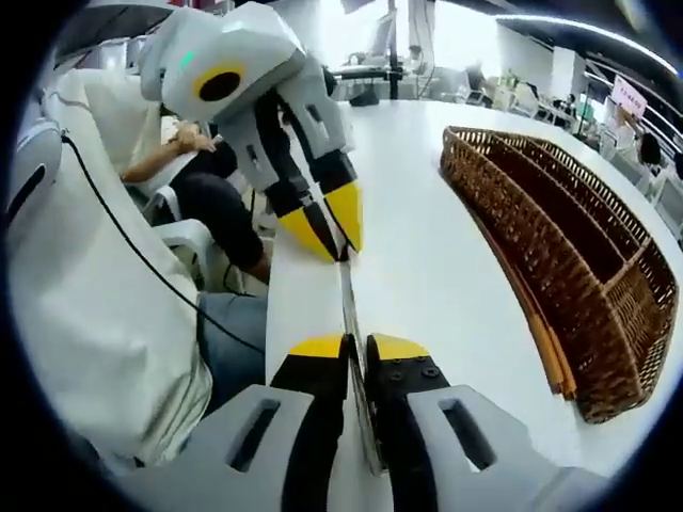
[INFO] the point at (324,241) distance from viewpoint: 6.2 inches
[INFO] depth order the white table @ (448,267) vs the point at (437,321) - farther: the white table @ (448,267)
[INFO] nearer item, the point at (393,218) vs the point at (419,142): the point at (393,218)
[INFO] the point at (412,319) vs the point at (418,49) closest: the point at (412,319)
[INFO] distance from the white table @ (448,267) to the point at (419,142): 10.0 inches
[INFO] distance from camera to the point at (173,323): 8.5 inches
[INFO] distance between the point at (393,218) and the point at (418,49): 151.0 inches
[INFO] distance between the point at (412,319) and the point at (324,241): 3.1 inches
